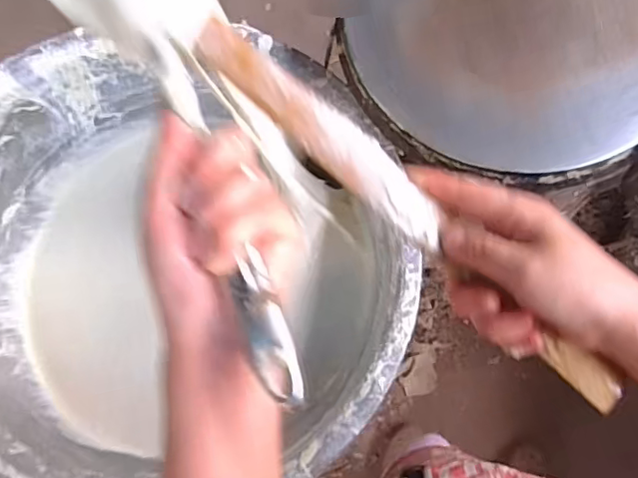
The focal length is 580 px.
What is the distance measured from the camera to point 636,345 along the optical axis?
0.932 feet

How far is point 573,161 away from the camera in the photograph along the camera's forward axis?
20.25 inches

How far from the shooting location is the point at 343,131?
327 mm

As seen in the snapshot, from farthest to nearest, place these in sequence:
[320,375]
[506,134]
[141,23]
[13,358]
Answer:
1. [13,358]
2. [320,375]
3. [506,134]
4. [141,23]

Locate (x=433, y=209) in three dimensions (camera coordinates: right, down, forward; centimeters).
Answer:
(6.6, -1.7, 32.1)

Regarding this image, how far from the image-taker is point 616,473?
84.6 centimetres

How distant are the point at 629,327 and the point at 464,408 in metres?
1.03

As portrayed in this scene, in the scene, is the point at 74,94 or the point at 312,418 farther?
the point at 74,94

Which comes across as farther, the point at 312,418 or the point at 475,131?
the point at 312,418

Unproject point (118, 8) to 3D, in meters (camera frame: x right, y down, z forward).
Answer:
(-0.108, -0.128, 0.336)

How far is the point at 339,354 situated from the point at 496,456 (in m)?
0.70

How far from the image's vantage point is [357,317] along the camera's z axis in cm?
72.1

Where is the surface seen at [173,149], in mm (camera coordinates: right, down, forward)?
(-69, -45, 297)

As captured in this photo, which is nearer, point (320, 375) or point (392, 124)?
point (392, 124)

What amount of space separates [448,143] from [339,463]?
0.92 m

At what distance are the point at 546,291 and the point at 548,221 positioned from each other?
0.125ft

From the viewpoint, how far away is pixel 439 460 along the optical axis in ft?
2.32

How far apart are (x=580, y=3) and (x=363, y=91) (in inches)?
9.27

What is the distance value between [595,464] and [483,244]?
2.473 ft

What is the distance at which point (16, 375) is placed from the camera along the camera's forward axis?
762mm

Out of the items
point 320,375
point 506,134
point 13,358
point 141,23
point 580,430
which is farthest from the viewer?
point 580,430

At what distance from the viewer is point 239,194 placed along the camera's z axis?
28.0cm

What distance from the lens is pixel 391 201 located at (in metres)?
0.32
